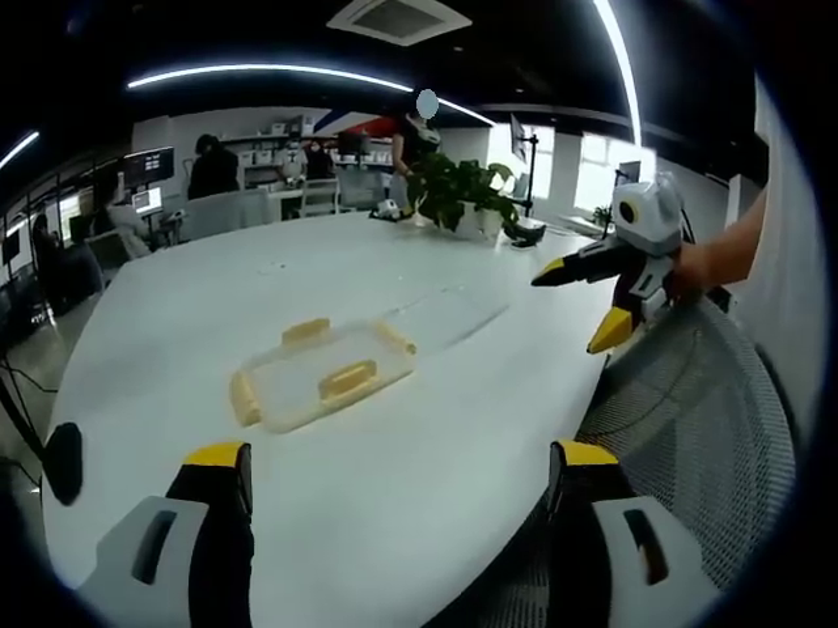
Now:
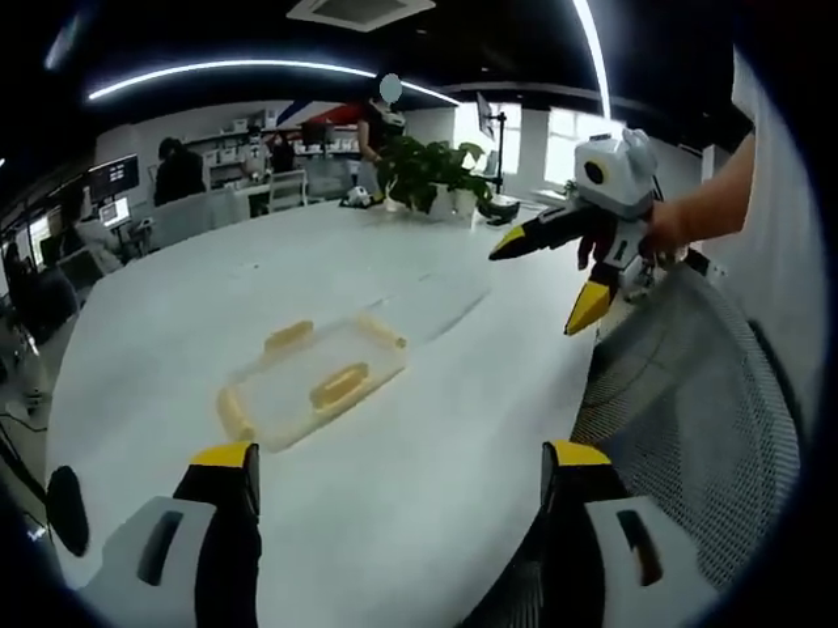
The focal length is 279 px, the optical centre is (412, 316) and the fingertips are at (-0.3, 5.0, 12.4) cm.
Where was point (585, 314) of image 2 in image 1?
[607, 336]
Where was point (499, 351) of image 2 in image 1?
[511, 363]
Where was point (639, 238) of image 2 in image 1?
[664, 273]
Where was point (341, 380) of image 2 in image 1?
[348, 374]
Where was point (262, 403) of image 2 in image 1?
[273, 389]
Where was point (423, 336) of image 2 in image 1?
[435, 345]
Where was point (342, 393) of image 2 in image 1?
[349, 386]
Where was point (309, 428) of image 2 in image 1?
[315, 415]
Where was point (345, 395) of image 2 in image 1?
[351, 389]
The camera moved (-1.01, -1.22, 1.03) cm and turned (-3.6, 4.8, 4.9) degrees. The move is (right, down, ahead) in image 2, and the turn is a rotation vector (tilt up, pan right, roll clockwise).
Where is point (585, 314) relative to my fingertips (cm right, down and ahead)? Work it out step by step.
Same point in image 1: (607, 336)
Lens distortion: too large to triangulate
Depth by eye ≈ 18.6 cm
Right of the camera ≈ 13.5 cm
Down from the camera ≈ -0.2 cm
Offset = (right, down, depth) − fingertips = (13.5, -0.2, 18.6) − (-0.3, 5.0, 12.4) = (13.8, -5.2, 6.2) cm
Between the fingers? no
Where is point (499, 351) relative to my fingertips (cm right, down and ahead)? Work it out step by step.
Same point in image 1: (511, 363)
Lens distortion: too large to triangulate
Depth by eye ≈ 30.9 cm
Right of the camera ≈ 10.0 cm
Down from the camera ≈ 4.0 cm
Offset = (right, down, depth) − fingertips = (10.0, 4.0, 30.9) − (-0.3, 5.0, 12.4) = (10.3, -1.0, 18.5) cm
Between the fingers? no
